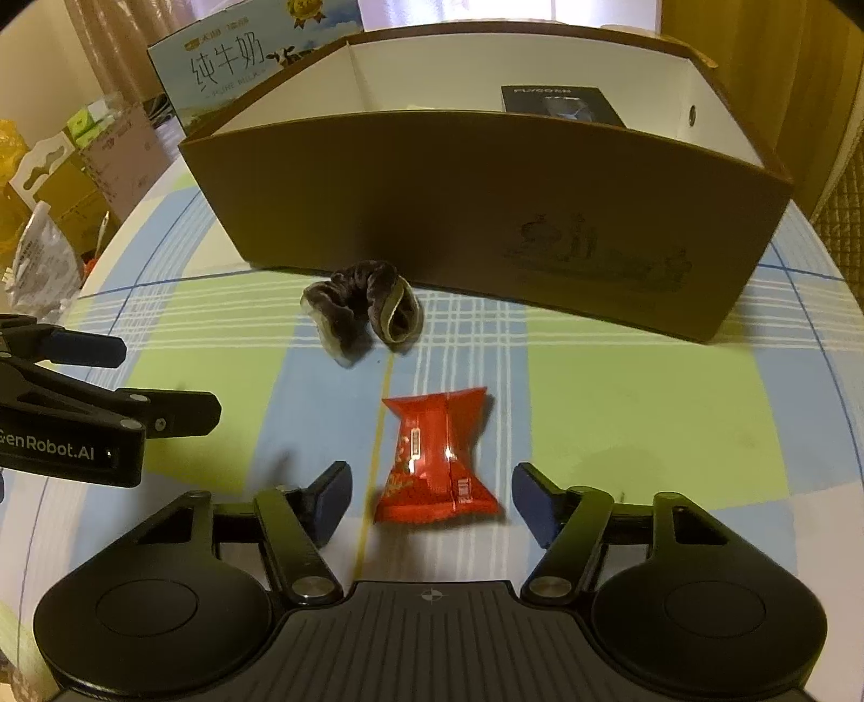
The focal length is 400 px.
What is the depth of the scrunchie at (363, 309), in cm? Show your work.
Real size ~ 5.8 cm
Edges: (319, 336), (412, 290)
Size in the image = sqrt((412 - 319)**2 + (336 - 290)**2) = 104 px
Depth = focal length * real size / size in the image = 400 * 5.8 / 104 = 22.3 cm
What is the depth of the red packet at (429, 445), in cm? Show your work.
Real size ~ 5.7 cm
Edges: (423, 395), (438, 522)
Size in the image = sqrt((438 - 423)**2 + (522 - 395)**2) = 128 px
Depth = focal length * real size / size in the image = 400 * 5.7 / 128 = 17.8 cm
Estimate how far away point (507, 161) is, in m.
0.153
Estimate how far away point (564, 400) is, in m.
0.199
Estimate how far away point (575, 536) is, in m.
0.072
